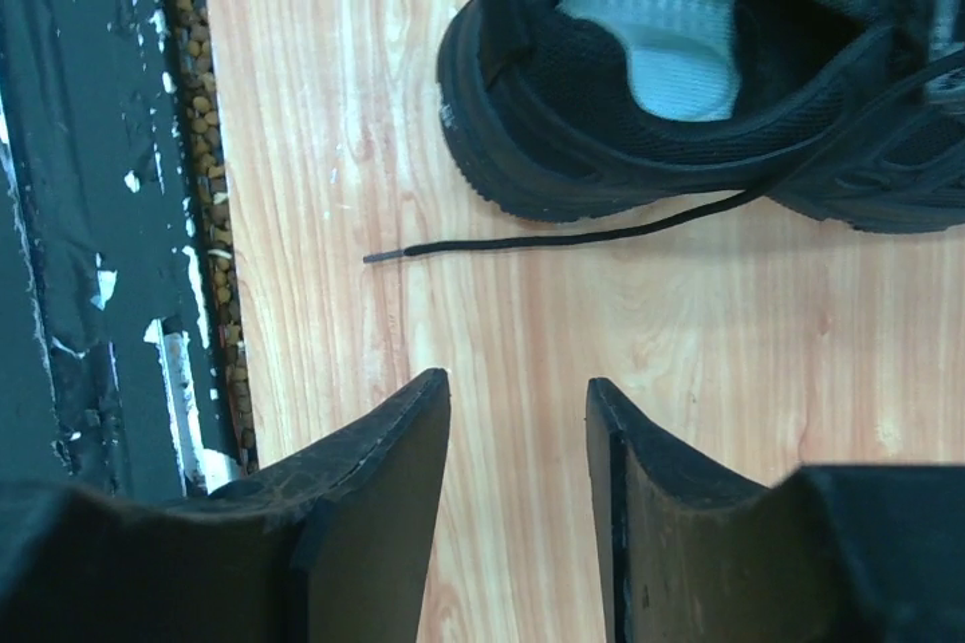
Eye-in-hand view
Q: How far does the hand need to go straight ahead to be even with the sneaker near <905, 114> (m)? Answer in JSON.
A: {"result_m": 0.071}
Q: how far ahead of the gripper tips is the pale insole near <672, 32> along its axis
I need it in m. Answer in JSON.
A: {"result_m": 0.108}
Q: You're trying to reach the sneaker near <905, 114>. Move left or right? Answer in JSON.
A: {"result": "right"}
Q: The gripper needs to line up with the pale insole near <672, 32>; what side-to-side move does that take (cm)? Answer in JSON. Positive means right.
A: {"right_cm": 4.9}
